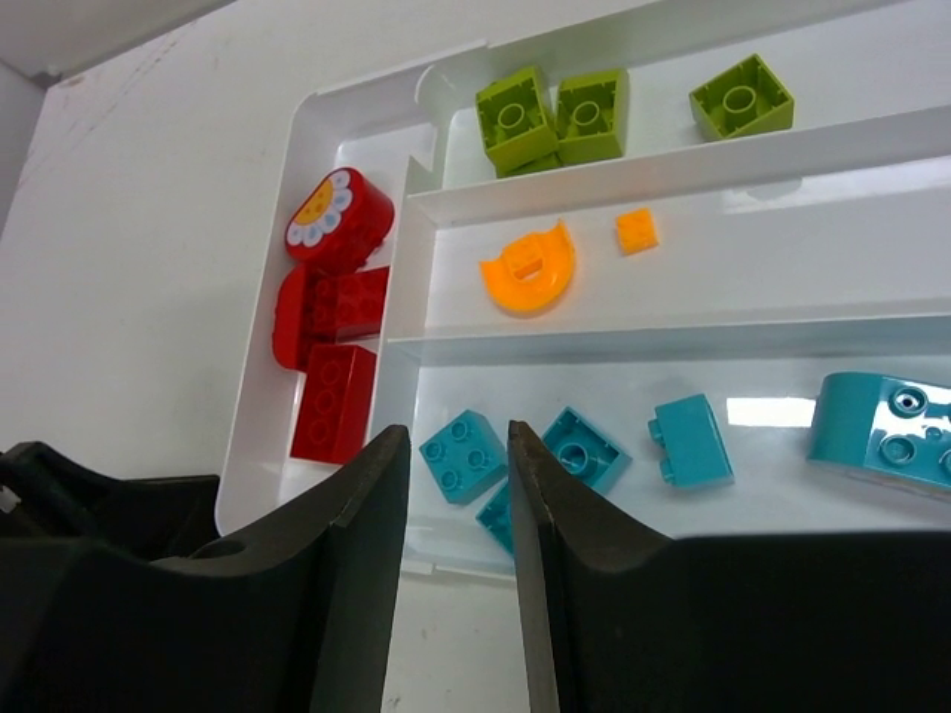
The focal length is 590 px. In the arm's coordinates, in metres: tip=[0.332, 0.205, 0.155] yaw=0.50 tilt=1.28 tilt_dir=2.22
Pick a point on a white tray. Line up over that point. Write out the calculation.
White tray: at (797, 268)
Spot straight below the gripper: (601, 497)
Gap right in the image ≈ 0.092 m
Gap up in the image ≈ 0.087 m
Image right, in the arm's axes = (cos(yaw), sin(yaw)) = (cos(0.50), sin(0.50)) = (0.878, 0.479)
Image up, in the arm's axes = (-sin(yaw), cos(yaw)) = (-0.479, 0.878)
Move = gap right * image right + gap up * image up = 0.092 * (0.878, 0.479) + 0.087 * (-0.479, 0.878) = (0.039, 0.120) m
Target = tip + move = (0.332, 0.205) + (0.039, 0.120) = (0.371, 0.325) m
Length of the move = sqrt(0.039^2 + 0.120^2) = 0.126 m
Lined up already (within 0.02 m)? 0.126 >= 0.02, so no
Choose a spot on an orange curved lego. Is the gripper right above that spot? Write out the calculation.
Orange curved lego: at (532, 271)
Spot straight below the gripper: (601, 497)
Gap right in the image ≈ -0.023 m
Gap up in the image ≈ 0.113 m
Image right, in the arm's axes = (cos(yaw), sin(yaw)) = (cos(0.50), sin(0.50)) = (0.878, 0.479)
Image up, in the arm's axes = (-sin(yaw), cos(yaw)) = (-0.479, 0.878)
Move = gap right * image right + gap up * image up = -0.023 * (0.878, 0.479) + 0.113 * (-0.479, 0.878) = (-0.074, 0.088) m
Target = tip + move = (0.332, 0.205) + (-0.074, 0.088) = (0.258, 0.293) m
Length of the move = sqrt((-0.074)^2 + 0.088^2) = 0.115 m
Lined up (within 0.02 m)? 0.115 >= 0.02, so no
